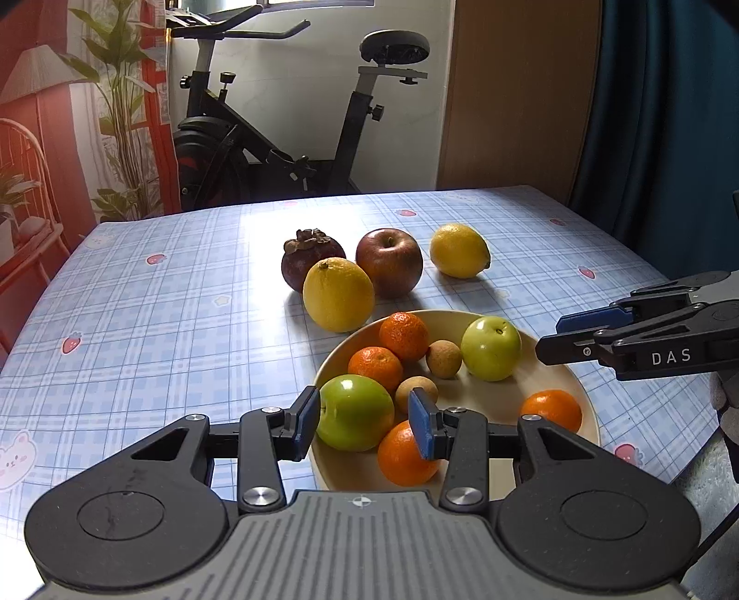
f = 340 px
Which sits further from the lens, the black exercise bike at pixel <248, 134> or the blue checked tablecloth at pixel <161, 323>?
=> The black exercise bike.
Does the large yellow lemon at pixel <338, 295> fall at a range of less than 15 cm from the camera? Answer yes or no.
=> No.
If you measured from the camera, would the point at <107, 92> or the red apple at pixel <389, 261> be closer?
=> The red apple at pixel <389, 261>.
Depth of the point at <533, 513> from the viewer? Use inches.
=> 2.0 in.
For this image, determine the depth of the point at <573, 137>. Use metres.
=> 0.569 m.
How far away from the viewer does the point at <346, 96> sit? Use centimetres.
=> 115.7 cm.
